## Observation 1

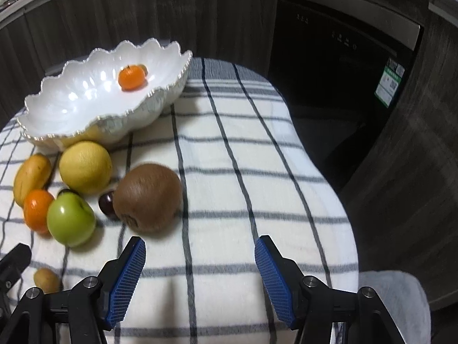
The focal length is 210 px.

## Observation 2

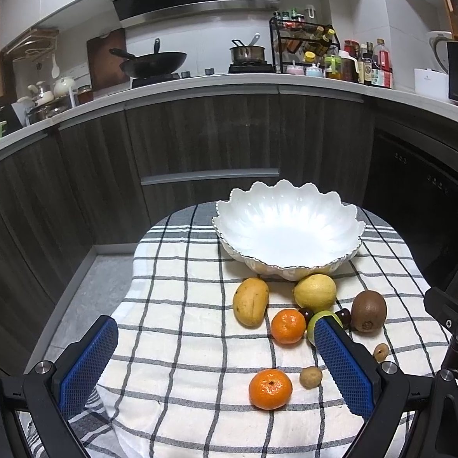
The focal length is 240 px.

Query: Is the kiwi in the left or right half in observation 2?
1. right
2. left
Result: 1
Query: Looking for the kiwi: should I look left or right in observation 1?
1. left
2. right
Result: 1
